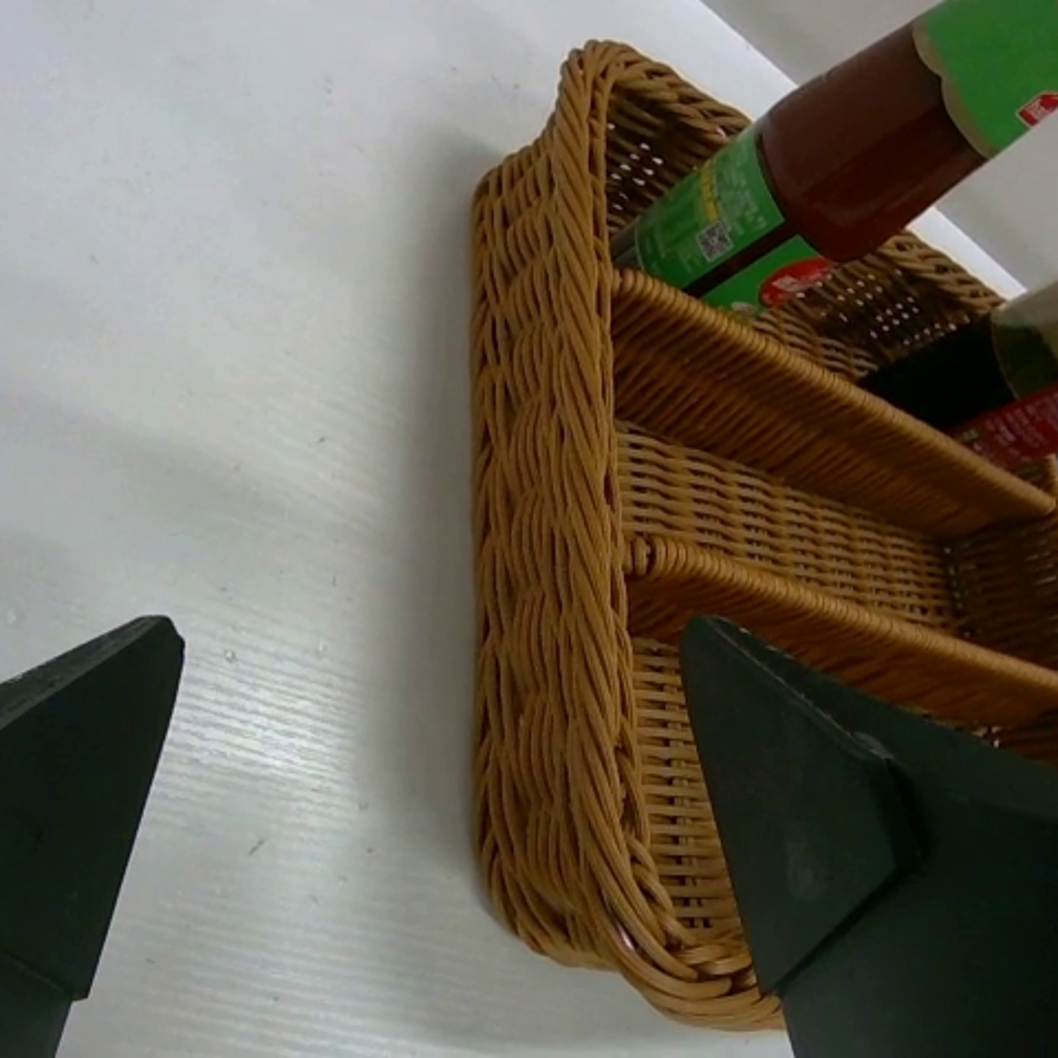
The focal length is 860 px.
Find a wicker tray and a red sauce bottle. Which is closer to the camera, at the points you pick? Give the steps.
Wicker tray: at (682, 461), depth ~ 31.8 cm
Red sauce bottle: at (862, 144), depth ~ 23.2 cm
Comparison: 23.2 < 31.8
Closer: red sauce bottle
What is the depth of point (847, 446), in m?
0.324
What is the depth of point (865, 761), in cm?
8.3
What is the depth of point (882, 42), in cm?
22.8
